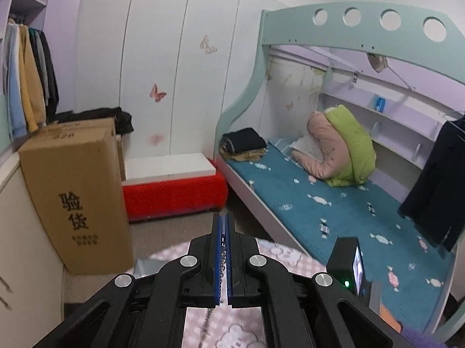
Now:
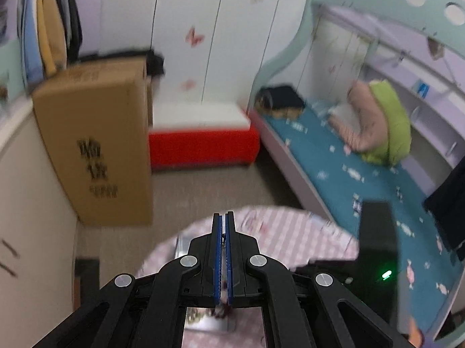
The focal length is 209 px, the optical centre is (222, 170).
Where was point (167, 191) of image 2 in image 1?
[145, 240]
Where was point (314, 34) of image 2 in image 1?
[268, 75]
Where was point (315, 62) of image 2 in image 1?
[272, 102]
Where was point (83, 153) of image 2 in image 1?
[64, 204]
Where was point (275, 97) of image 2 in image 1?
[235, 141]
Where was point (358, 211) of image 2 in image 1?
[326, 233]
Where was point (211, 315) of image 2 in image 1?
hidden
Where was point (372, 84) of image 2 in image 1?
[328, 112]
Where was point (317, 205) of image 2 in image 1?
[285, 235]
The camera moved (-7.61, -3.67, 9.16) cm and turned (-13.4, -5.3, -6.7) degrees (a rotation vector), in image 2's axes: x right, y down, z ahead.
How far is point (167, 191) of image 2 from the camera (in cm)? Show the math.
Same point in image 1: (145, 240)
Lens distortion: too large to triangulate
Depth by eye ≈ 133.3 cm
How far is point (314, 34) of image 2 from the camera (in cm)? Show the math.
Same point in image 1: (268, 75)
Lens distortion: too large to triangulate
Depth by eye ≈ 126.9 cm
